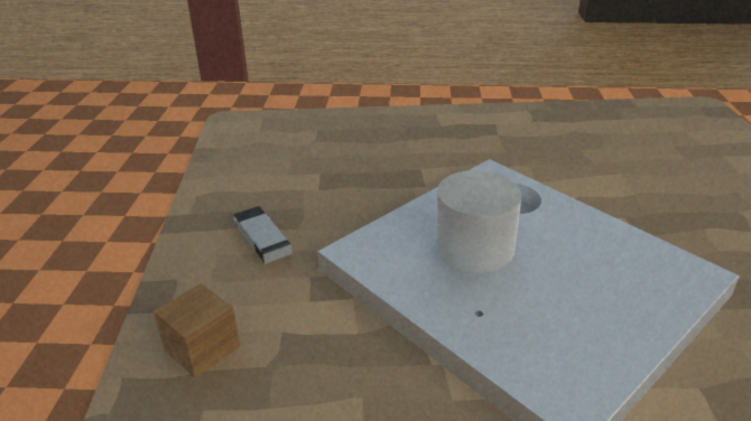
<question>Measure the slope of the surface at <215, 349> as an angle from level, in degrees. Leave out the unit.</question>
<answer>90</answer>
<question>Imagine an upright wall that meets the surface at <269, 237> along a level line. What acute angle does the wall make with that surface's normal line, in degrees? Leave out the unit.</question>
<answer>0</answer>
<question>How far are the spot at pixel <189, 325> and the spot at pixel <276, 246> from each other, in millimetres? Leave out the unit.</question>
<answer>90</answer>
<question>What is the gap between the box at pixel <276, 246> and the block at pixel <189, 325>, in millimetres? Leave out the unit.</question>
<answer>52</answer>
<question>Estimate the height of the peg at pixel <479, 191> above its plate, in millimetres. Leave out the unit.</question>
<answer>39</answer>
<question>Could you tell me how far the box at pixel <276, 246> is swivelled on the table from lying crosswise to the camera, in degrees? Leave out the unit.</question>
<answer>58</answer>
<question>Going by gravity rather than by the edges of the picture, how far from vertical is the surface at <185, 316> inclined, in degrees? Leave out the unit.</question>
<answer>90</answer>
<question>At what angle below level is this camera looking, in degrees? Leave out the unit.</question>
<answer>35</answer>
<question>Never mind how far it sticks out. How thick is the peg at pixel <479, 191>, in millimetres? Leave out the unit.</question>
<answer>47</answer>
